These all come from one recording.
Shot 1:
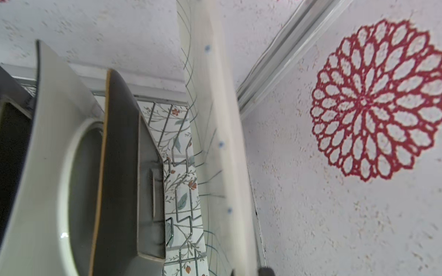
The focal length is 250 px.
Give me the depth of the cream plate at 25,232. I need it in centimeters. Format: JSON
{"estimate_cm": 17.2}

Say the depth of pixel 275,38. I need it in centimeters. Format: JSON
{"estimate_cm": 47.5}

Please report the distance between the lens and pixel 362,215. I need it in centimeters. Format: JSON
{"estimate_cm": 32.5}

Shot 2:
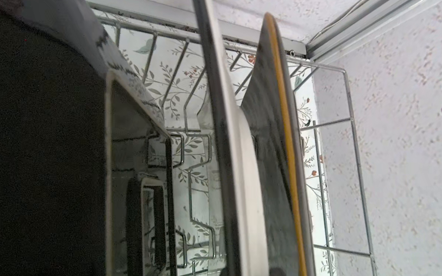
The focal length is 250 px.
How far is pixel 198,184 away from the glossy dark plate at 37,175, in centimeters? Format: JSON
{"estimate_cm": 24.0}

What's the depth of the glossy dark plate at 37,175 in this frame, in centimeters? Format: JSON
{"estimate_cm": 7.8}

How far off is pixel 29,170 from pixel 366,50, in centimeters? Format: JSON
{"estimate_cm": 46.4}

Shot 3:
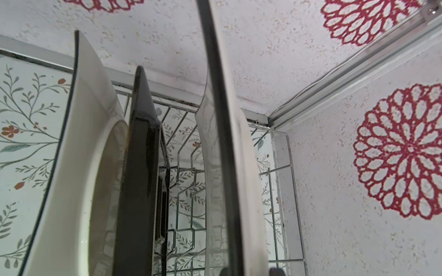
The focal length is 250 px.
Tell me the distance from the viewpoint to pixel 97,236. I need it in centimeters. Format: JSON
{"estimate_cm": 19.7}

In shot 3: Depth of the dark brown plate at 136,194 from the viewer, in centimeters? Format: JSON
{"estimate_cm": 19.6}

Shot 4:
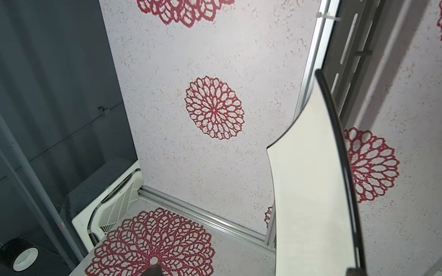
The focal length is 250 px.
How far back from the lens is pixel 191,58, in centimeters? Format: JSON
{"estimate_cm": 59.6}

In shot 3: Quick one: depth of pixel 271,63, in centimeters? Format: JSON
{"estimate_cm": 48.7}

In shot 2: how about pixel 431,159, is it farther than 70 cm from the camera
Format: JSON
{"estimate": false}

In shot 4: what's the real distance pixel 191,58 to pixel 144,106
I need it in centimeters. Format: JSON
{"estimate_cm": 23.2}

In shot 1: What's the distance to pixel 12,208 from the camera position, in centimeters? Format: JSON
{"estimate_cm": 16.8}

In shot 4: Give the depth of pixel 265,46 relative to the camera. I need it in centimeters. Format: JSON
{"estimate_cm": 50.4}

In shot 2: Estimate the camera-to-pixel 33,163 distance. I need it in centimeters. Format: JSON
{"estimate_cm": 7.8}

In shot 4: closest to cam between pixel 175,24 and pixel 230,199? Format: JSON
{"estimate": "pixel 175,24"}

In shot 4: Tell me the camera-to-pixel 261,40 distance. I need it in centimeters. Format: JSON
{"estimate_cm": 50.2}

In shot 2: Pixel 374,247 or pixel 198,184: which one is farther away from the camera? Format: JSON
{"estimate": "pixel 374,247"}

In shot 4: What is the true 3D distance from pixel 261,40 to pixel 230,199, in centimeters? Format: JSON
{"estimate_cm": 48.5}

